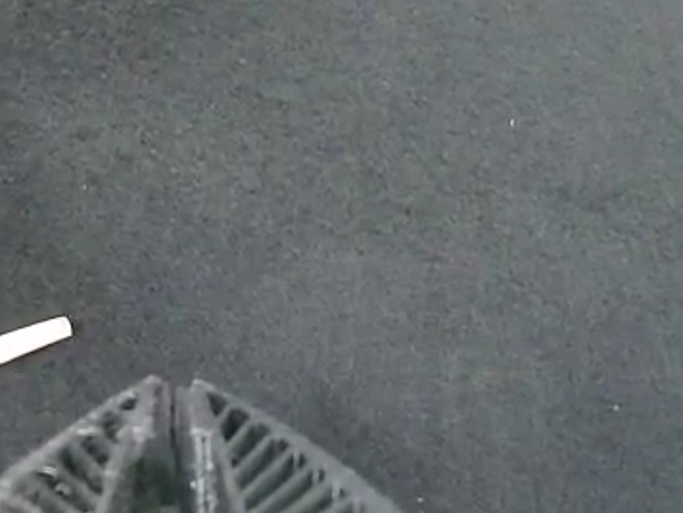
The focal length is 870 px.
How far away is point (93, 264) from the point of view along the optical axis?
0.621 feet

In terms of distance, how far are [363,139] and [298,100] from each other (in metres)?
0.019

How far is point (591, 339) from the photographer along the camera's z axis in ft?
0.704

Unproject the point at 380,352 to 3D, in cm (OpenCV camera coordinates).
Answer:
(0.9, 2.2, 19.8)

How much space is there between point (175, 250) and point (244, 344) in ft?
0.090

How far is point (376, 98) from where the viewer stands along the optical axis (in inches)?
9.16

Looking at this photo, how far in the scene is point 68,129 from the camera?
8.02 inches

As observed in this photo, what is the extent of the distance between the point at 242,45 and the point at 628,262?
11.2cm

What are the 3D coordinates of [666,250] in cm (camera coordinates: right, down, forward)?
(8.2, -0.1, 23.3)

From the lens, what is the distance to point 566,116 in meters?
0.246

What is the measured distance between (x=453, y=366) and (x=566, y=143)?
7.6cm

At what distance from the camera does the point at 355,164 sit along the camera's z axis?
22.1 cm

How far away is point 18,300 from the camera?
0.593ft

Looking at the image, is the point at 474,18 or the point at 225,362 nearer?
the point at 225,362

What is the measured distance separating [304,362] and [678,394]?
0.292 feet

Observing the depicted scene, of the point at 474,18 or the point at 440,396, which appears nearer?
the point at 440,396

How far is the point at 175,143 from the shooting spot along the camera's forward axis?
210 mm

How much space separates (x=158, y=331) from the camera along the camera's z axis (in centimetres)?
18.6

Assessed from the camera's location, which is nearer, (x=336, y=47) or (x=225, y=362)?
(x=225, y=362)

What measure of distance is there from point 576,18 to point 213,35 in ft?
0.353

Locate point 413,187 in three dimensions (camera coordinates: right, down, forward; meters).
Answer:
(0.018, -0.017, 0.222)
